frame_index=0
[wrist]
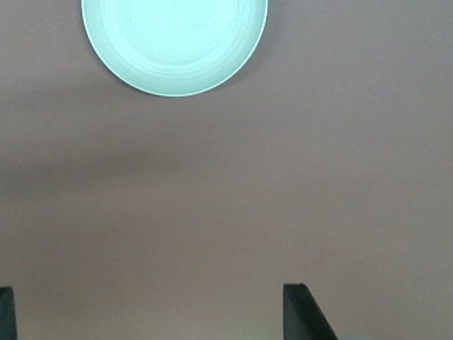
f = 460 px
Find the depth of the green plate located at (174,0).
543 millimetres

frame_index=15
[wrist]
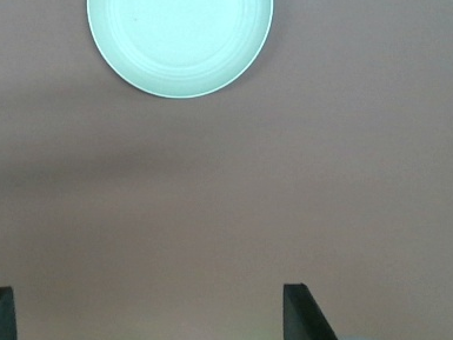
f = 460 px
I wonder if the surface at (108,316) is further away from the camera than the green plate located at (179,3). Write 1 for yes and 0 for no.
1

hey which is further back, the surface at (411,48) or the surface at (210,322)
The surface at (210,322)

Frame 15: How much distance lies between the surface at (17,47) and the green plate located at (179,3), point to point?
216 millimetres

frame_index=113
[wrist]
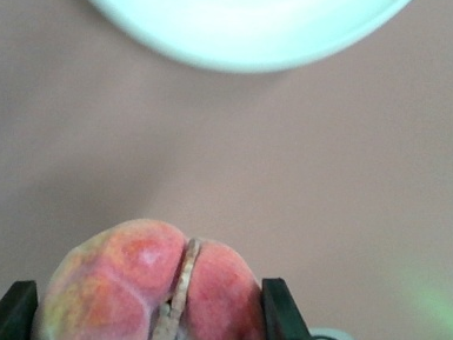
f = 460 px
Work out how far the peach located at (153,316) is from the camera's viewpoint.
122 millimetres

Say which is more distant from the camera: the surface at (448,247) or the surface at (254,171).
The surface at (448,247)

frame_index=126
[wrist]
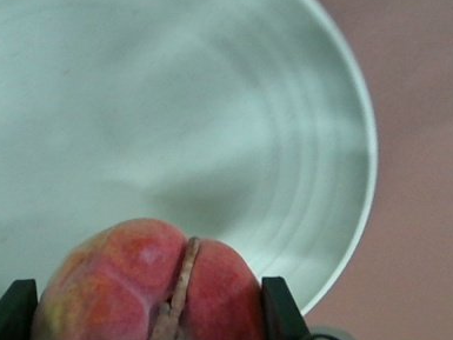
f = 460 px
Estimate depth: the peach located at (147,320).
123 millimetres

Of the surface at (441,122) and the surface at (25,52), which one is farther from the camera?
The surface at (441,122)

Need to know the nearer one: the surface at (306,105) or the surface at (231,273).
The surface at (231,273)

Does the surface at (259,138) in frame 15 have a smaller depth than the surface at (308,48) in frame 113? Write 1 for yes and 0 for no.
0

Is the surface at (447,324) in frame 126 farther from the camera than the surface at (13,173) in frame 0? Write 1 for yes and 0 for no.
0

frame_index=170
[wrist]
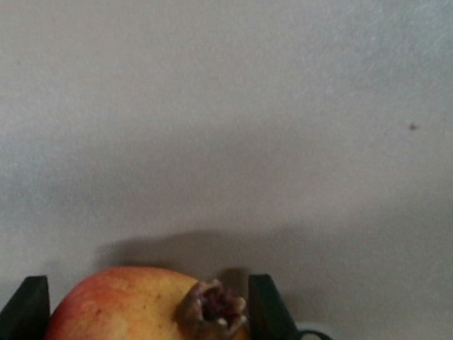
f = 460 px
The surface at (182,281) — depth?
138 millimetres

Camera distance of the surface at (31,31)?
161 millimetres

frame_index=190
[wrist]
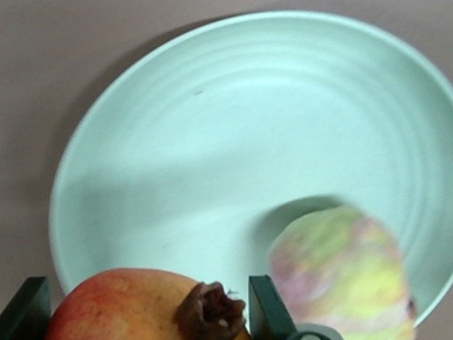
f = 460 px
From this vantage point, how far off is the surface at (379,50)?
226 millimetres

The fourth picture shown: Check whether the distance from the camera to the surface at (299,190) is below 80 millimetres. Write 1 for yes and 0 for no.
0

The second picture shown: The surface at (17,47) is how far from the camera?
551 millimetres

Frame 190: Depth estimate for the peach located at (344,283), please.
214 millimetres

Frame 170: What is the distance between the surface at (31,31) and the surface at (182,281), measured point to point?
107 millimetres

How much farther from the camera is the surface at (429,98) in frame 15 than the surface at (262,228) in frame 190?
339 millimetres

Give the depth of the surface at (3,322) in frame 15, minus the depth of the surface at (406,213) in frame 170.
-25 millimetres

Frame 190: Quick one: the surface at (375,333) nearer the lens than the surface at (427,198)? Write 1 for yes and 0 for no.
1

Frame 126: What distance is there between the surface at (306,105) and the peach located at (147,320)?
98 millimetres

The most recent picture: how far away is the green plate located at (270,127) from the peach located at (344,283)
84 millimetres

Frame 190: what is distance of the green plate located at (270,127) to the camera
245 millimetres

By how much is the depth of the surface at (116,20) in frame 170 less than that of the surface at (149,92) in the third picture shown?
87 millimetres

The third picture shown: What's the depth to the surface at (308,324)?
422 millimetres

